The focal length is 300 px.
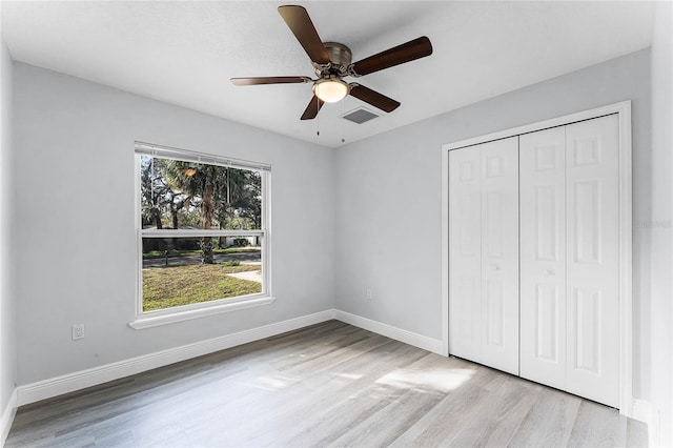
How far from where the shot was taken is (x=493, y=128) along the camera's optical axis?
2820mm

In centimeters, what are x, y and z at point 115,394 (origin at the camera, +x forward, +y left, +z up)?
(240, 174, -134)

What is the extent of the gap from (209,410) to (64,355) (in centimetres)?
129

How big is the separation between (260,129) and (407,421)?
3.26 metres

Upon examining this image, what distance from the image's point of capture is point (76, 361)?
97.3 inches

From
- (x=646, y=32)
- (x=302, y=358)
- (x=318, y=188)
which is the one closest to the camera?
(x=646, y=32)

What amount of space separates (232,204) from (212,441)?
2.33 m

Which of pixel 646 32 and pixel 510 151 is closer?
pixel 646 32

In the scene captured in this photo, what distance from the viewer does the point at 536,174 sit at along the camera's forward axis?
8.37 feet

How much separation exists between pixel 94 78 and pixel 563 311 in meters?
4.23

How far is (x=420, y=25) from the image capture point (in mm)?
1850

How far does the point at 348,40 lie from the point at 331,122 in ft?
4.79

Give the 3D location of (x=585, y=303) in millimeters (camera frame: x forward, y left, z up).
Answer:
(2307, -1881, -601)

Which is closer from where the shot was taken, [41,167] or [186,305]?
[41,167]

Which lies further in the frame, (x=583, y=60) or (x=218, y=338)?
(x=218, y=338)

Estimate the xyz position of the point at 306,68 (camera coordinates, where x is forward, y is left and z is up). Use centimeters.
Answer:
(235, 23, 119)

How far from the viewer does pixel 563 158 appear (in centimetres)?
242

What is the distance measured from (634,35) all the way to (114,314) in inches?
172

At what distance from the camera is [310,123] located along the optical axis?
3.49 metres

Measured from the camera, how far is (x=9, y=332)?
2.11 m

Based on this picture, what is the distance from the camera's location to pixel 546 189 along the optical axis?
2500mm

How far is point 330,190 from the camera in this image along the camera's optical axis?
14.5 feet

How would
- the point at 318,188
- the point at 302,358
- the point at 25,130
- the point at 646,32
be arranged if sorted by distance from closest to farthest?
the point at 646,32, the point at 25,130, the point at 302,358, the point at 318,188
